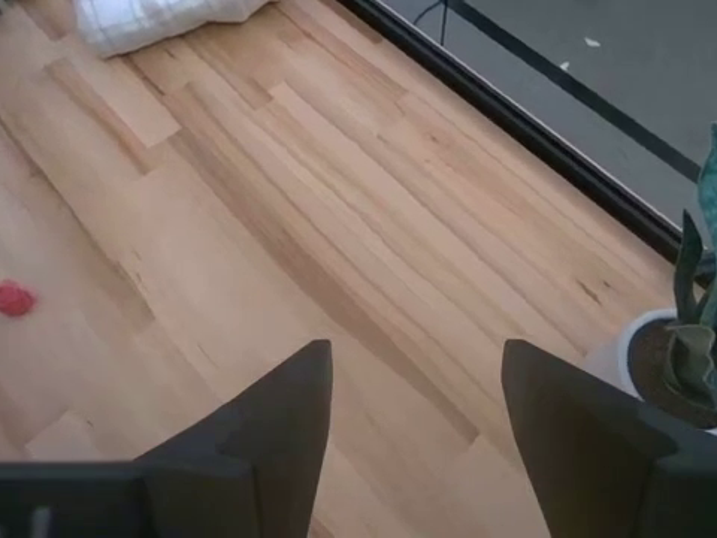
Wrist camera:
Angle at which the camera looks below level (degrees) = 65
